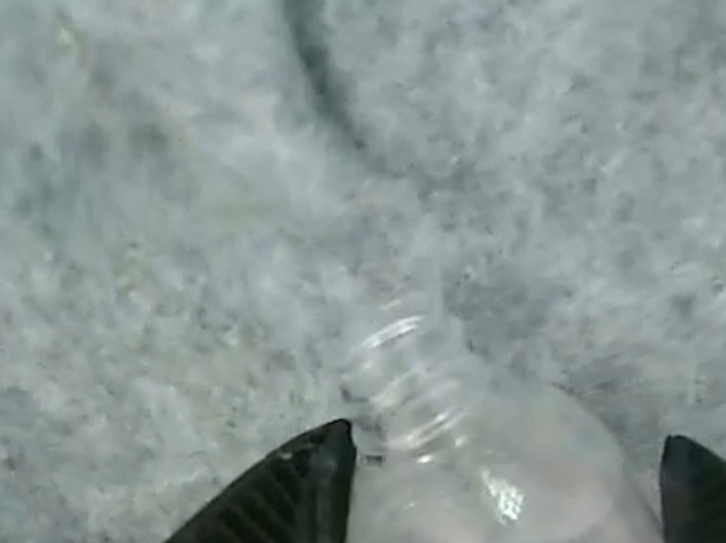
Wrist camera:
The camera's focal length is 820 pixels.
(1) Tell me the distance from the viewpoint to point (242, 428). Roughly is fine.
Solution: 15 cm
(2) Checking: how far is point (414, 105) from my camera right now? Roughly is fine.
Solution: 12 cm
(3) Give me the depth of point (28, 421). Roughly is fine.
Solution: 16 cm
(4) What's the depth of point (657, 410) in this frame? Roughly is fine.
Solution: 13 cm
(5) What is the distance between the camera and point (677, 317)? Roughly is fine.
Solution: 13 cm
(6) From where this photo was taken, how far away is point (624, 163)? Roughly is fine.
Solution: 12 cm
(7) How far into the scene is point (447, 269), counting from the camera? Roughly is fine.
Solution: 13 cm
